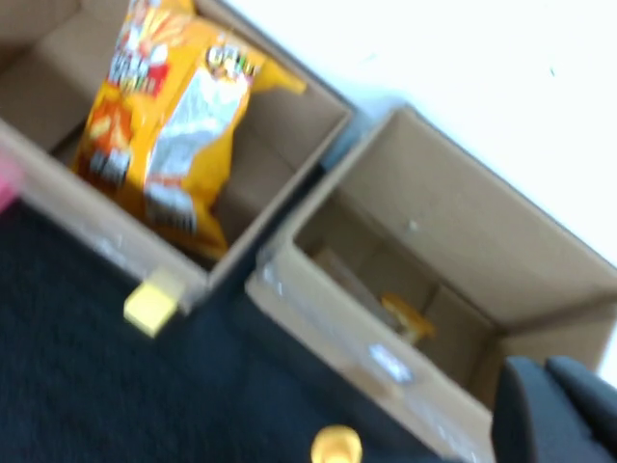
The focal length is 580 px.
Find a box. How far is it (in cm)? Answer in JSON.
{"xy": [431, 231], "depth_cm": 62.7}
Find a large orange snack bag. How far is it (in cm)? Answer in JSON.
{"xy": [172, 100], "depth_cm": 49.9}
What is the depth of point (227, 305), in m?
0.595
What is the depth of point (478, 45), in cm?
45.5
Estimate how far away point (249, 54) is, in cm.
50.3
